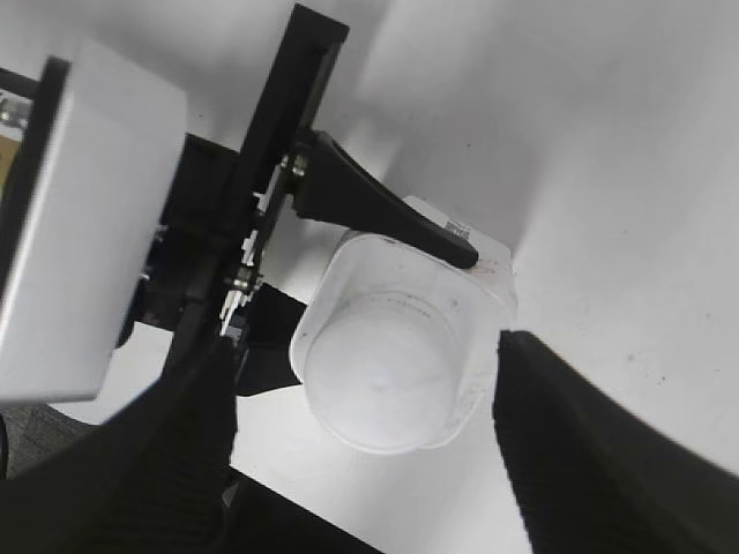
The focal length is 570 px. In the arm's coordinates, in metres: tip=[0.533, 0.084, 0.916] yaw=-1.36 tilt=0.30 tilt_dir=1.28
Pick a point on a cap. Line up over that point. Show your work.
Cap: at (381, 374)
Going straight down, the gripper lands at: (383, 340)
Offset right in the picture ≈ -0.001 m
Offset up in the picture ≈ -0.008 m
Picture right, in the arm's axes = (cos(yaw), sin(yaw)) = (cos(-1.36), sin(-1.36)) = (0.209, -0.978)
Picture up, in the arm's axes = (-sin(yaw), cos(yaw)) = (0.978, 0.209)
Move = offset right × picture right + offset up × picture up = -0.001 × (0.209, -0.978) + (-0.008) × (0.978, 0.209) = (-0.008, -0.001) m
Target = tip + move = (0.533, 0.084) + (-0.008, -0.001) = (0.525, 0.083) m
Length of the move = √((-0.008)² + (-0.001)²) = 0.008 m
Lined up before the move (within 0.02 m)? 0.008 < 0.02, so yes
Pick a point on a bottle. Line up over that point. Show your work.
Bottle: at (473, 278)
Going straight down, the gripper lands at: (383, 340)
Offset right in the picture ≈ 0.019 m
Offset up in the picture ≈ 0.006 m
Picture right, in the arm's axes = (cos(yaw), sin(yaw)) = (cos(-1.36), sin(-1.36)) = (0.209, -0.978)
Picture up, in the arm's axes = (-sin(yaw), cos(yaw)) = (0.978, 0.209)
Move = offset right × picture right + offset up × picture up = 0.019 × (0.209, -0.978) + 0.006 × (0.978, 0.209) = (0.010, -0.017) m
Target = tip + move = (0.533, 0.084) + (0.010, -0.017) = (0.543, 0.067) m
Length of the move = √(0.010² + (-0.017)²) = 0.01972 m
Lined up before the move (within 0.02 m)? 0.01972 < 0.02, so yes
